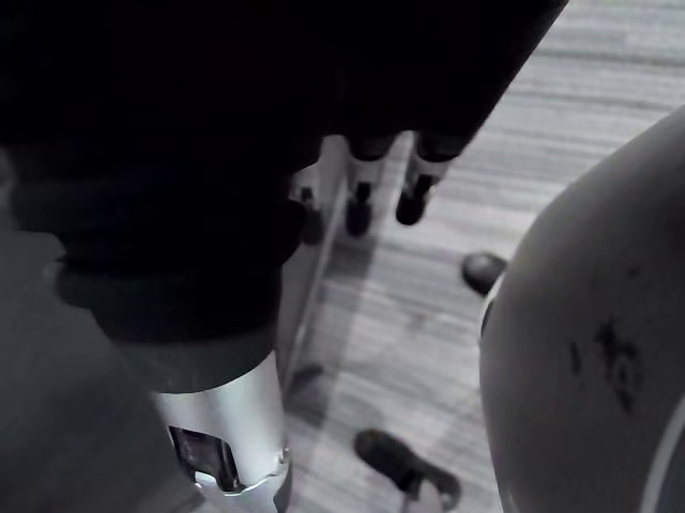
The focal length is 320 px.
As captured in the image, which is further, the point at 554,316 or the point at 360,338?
the point at 360,338

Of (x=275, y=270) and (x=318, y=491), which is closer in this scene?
(x=275, y=270)

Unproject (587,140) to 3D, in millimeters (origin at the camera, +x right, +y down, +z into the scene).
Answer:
(393, -202, 508)

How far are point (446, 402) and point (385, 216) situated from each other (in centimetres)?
33.8

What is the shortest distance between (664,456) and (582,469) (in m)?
0.02

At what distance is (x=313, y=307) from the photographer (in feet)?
2.08

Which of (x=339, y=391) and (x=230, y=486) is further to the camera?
(x=339, y=391)

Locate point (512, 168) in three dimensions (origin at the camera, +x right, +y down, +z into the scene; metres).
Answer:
(0.292, -0.168, 0.539)

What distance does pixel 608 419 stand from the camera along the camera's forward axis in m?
0.07

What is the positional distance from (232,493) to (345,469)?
1.998ft

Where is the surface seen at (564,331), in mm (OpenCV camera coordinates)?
(44, 12, 62)

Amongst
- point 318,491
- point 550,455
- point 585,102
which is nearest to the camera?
point 550,455

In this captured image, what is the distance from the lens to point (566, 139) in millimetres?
517

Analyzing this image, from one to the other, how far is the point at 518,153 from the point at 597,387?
568 mm

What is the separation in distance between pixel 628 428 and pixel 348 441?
605mm

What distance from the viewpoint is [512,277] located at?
0.08 meters

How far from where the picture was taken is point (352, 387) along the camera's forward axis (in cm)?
60.2

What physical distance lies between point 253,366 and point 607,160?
3.66 inches

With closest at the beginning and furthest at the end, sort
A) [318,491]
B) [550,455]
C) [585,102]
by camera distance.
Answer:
[550,455] < [585,102] < [318,491]

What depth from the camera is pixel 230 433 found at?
0.07 meters

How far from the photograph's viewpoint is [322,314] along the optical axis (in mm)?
628

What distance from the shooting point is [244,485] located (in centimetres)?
7.9

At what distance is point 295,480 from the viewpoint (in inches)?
24.76
